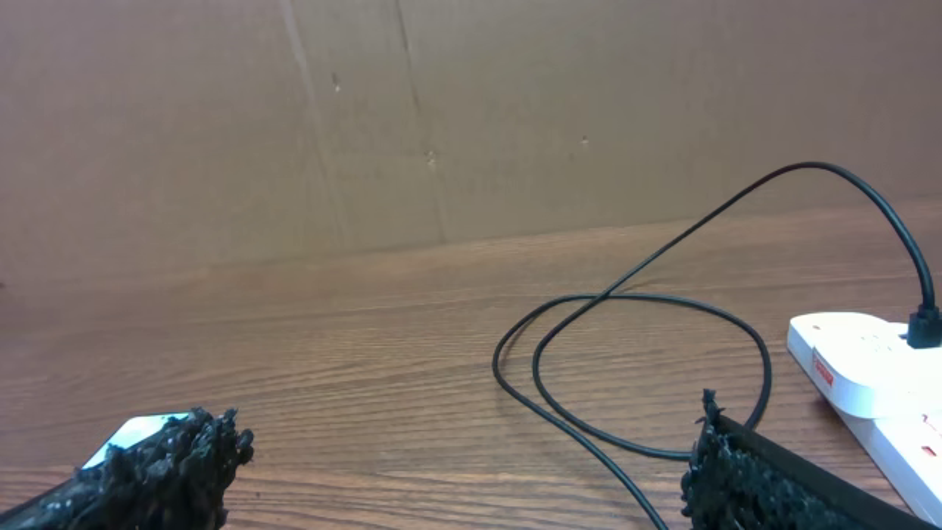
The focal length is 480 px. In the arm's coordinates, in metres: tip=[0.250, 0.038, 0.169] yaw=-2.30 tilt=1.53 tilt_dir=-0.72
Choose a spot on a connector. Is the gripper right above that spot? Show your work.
Connector: at (923, 336)
Going straight down, the gripper lands: below the picture
Offset right in the picture ≈ 0.227 m
Offset up in the picture ≈ 0.144 m
Picture right, in the arm's axes = (cos(yaw), sin(yaw)) = (cos(-2.30), sin(-2.30)) = (-0.666, -0.746)
Picture up, in the arm's axes = (-sin(yaw), cos(yaw)) = (0.746, -0.666)
Move = offset right × picture right + offset up × picture up = 0.227 × (-0.666, -0.746) + 0.144 × (0.746, -0.666) = (-0.044, -0.265) m
Goal = tip + move = (0.250, 0.038) + (-0.044, -0.265) = (0.206, -0.227) m
Length of the move = √((-0.044)² + (-0.265)²) = 0.269 m
Lined up (within 0.02 m)? 0.269 ≥ 0.02, so no
